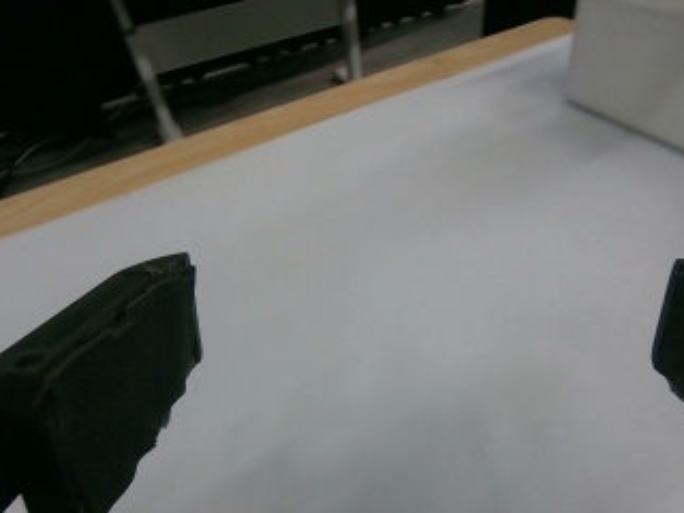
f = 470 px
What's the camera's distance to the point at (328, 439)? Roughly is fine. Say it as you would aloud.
two hundred eleven millimetres

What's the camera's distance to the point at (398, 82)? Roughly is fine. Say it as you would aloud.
five hundred eighteen millimetres

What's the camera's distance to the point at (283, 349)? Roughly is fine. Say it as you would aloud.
two hundred fifty millimetres

